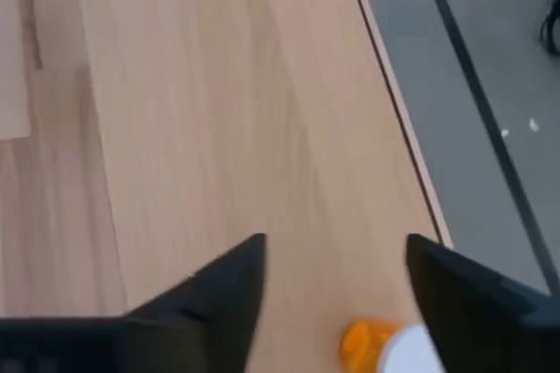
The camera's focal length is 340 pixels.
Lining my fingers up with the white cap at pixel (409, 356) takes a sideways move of 3.5 cm right.
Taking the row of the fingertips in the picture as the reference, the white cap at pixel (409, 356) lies below it.
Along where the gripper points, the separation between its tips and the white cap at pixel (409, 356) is 1.9 cm.
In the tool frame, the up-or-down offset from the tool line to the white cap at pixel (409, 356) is 6.8 cm down.
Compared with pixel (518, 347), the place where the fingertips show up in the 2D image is higher.
